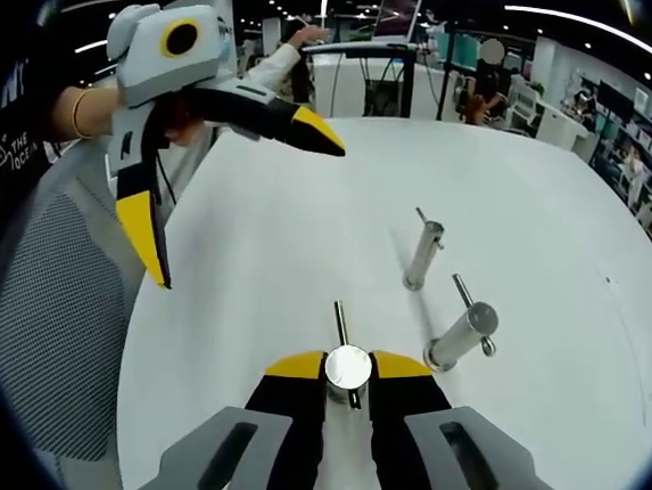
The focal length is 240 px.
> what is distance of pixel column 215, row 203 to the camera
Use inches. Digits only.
10.9
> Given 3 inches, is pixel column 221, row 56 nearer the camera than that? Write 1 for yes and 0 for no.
0
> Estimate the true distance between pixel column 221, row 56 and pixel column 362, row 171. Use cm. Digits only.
22.6
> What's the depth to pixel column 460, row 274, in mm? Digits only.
192
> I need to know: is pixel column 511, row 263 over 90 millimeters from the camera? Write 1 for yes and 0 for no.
1
